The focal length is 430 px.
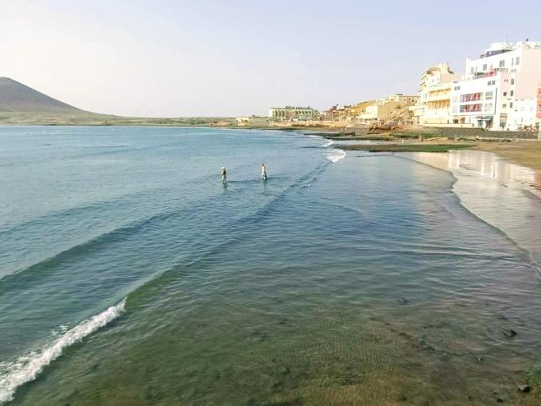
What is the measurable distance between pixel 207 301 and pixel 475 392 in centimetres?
813

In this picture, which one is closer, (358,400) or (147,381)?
(358,400)

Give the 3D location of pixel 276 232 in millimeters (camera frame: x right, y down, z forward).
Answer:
(407, 1449, 21665)

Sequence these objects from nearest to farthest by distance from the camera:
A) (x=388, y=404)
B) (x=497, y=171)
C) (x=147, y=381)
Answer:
(x=388, y=404) < (x=147, y=381) < (x=497, y=171)

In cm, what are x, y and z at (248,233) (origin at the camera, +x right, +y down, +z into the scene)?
(-98, 148, 2183)

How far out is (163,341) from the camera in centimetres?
1127

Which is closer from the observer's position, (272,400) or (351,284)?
(272,400)

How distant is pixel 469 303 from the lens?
1175 cm

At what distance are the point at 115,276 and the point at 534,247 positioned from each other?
1614 cm

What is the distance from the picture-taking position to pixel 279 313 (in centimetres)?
1232

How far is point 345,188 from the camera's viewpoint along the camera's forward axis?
35.0 meters

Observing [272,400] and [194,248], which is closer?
[272,400]

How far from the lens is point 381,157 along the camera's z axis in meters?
62.1

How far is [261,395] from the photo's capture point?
28.3ft

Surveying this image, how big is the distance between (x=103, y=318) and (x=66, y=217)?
16.5 meters

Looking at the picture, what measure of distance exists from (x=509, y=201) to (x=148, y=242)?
21.3 m

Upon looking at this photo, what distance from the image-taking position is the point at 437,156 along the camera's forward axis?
201 feet

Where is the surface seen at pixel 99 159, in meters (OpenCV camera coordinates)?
(-25.59, -6.77, 70.28)

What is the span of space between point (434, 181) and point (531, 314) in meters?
27.6

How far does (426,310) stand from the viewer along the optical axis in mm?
11589

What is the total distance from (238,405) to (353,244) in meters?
11.3

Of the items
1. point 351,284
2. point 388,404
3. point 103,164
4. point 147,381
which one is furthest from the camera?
point 103,164

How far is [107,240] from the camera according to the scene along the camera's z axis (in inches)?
854
